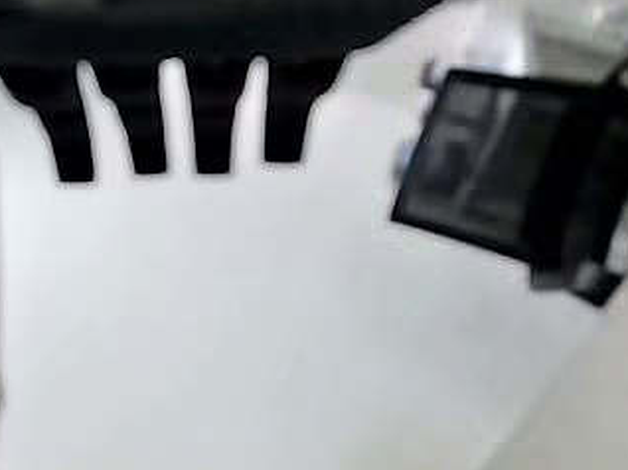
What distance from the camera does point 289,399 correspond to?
0.93 metres

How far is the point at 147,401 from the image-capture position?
2.865 feet

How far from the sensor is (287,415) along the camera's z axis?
91.3 cm

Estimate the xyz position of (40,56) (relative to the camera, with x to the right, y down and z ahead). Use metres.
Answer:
(-0.035, -0.023, 0.071)

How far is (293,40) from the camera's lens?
7.6cm

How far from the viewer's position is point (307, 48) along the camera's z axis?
0.08 meters

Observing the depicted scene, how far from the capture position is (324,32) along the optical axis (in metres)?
0.07

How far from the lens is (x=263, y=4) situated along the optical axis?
0.216 ft

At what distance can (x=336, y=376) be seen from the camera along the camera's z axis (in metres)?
0.97

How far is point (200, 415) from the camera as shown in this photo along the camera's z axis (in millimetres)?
880
